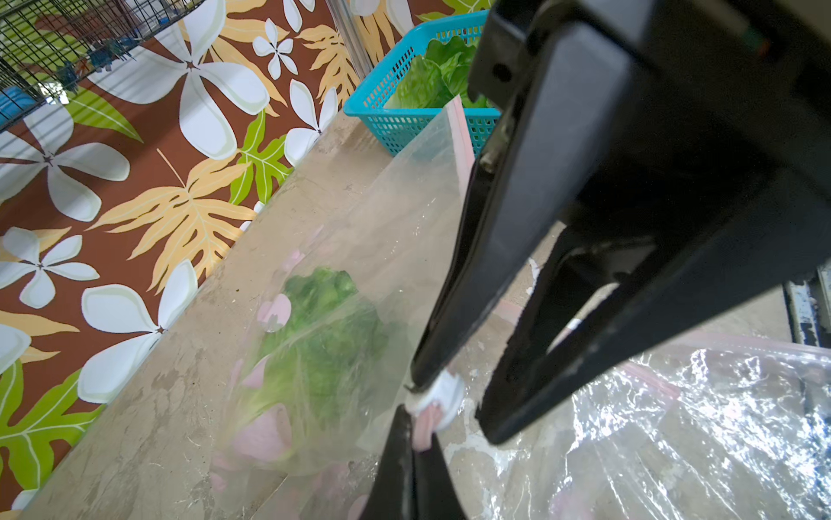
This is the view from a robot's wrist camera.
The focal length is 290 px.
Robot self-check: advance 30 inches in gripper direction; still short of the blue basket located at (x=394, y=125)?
no
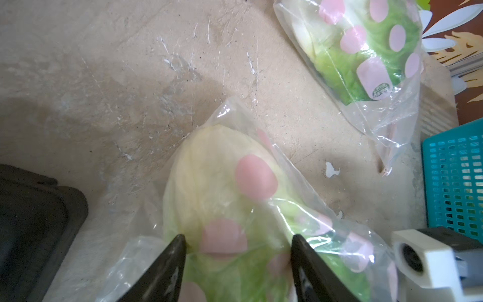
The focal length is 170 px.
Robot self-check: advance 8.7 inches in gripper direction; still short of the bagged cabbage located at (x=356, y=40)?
no
